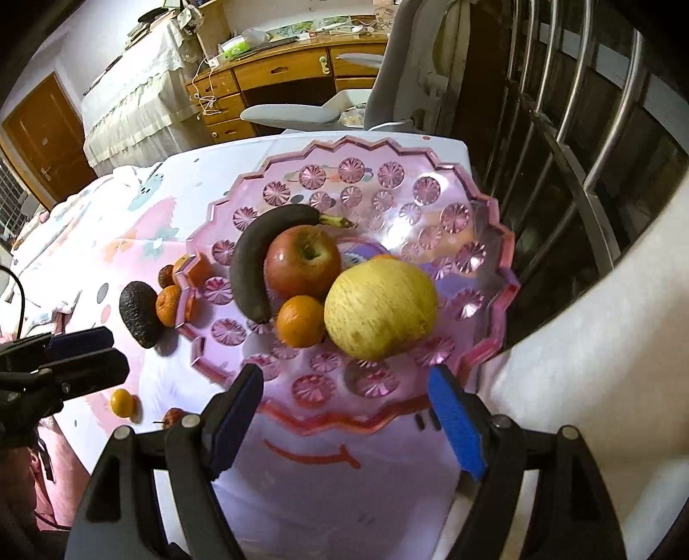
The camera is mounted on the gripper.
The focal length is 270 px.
What's the depth to the surface at (537, 449)?
About 5.7 cm
Given the surface at (156, 196) and the surface at (422, 358), return the one closer to the camera.
The surface at (422, 358)
Please report the distance between the lens and the surface at (137, 358).
About 24.3 cm
The surface at (168, 304) is how far from the camera?
About 22.5 cm
Guess how far the surface at (352, 502) is from the lens.
About 16.0 cm
Quick one: depth of the surface at (361, 328)?
About 14.4 cm
